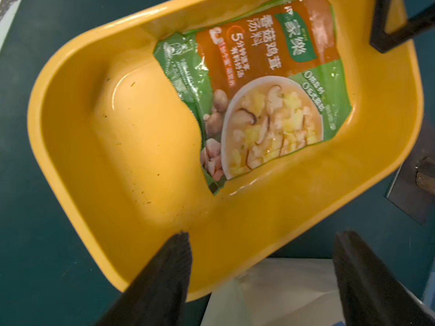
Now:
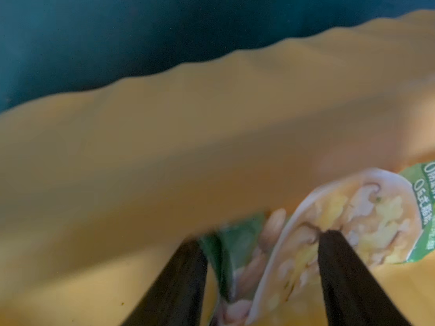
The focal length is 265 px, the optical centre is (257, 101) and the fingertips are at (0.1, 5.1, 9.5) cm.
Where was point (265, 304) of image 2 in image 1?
[230, 153]
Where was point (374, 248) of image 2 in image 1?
[294, 129]
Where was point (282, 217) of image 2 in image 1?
[224, 96]
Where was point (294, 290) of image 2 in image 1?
[250, 154]
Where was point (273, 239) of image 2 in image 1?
[223, 107]
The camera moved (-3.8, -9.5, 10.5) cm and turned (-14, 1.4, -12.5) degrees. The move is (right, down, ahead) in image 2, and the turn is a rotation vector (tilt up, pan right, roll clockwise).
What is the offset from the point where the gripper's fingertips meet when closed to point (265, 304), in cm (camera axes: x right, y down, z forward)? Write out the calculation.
Match in image 1: (230, 153)
Lens distortion: small
Corrected for the turn = (230, 153) rotated by (14, -1.4, 12.5) degrees = (220, 80)
Shift in y = 80 - 304 = -224 px
Pixels from centre = 80 - 101 = -21 px
Depth = (focal length * move down - pixels from centre * move ahead) / shift = (265 * (-9.5) - (-21) * 10.5) / (-224) = (-2517.5 - (-220.5)) / (-224) = -2297 / (-224) = 10.3 cm
Right of the camera ~ 0.3 cm
Down from the camera ~ 7.4 cm
Offset = (right, down, depth) - fingertips = (0.3, 7.4, 10.3) - (0.1, 5.1, 9.5) = (0.2, 2.3, 0.8) cm
Would closing now pinch that exact spot? no
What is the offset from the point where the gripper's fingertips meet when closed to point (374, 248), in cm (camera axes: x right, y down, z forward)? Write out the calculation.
Match in image 1: (294, 129)
Lens distortion: small
Corrected for the turn = (294, 129) rotated by (14, -1.4, 12.5) degrees = (288, 71)
Shift in y = 71 - 248 = -177 px
Pixels from centre = 71 - 101 = -30 px
Depth = (focal length * move down - pixels from centre * move ahead) / shift = (265 * (-9.5) - (-30) * 10.5) / (-177) = (-2517.5 - (-315)) / (-177) = -2202.5 / (-177) = 12.4 cm
Right of the camera ~ 5.5 cm
Down from the camera ~ 6.4 cm
Offset = (right, down, depth) - fingertips = (5.5, 6.4, 12.4) - (0.1, 5.1, 9.5) = (5.4, 1.3, 2.9) cm
Would closing now pinch that exact spot? no
